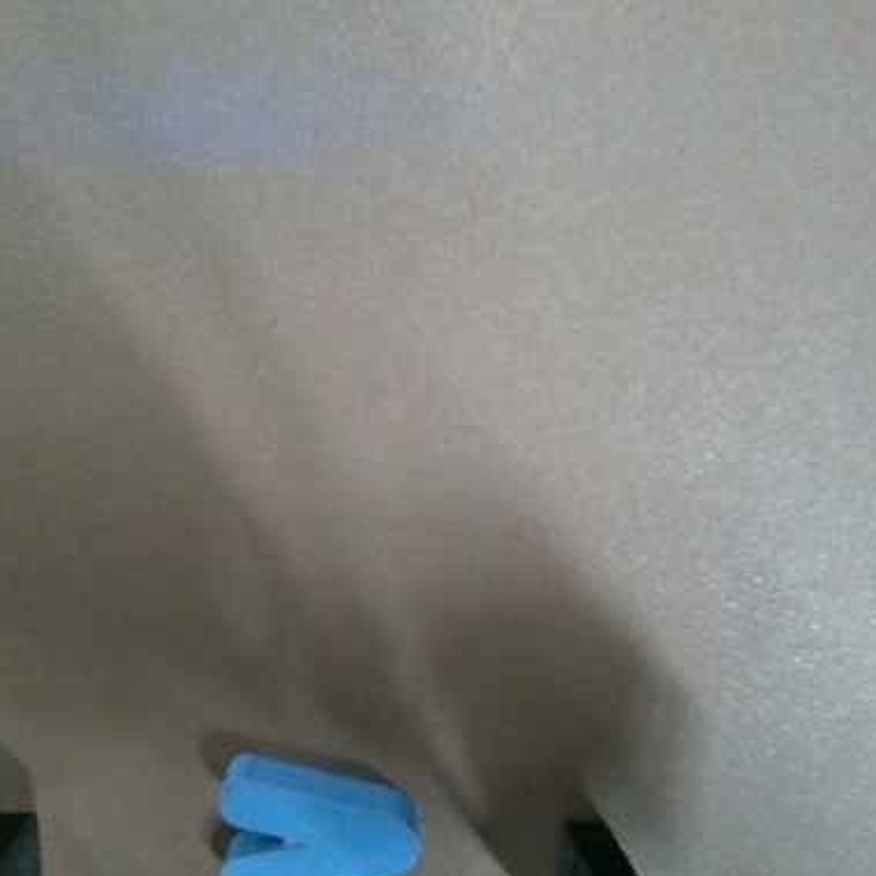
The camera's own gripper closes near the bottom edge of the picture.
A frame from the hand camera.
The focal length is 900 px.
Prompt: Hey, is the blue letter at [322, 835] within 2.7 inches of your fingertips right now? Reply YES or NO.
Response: YES

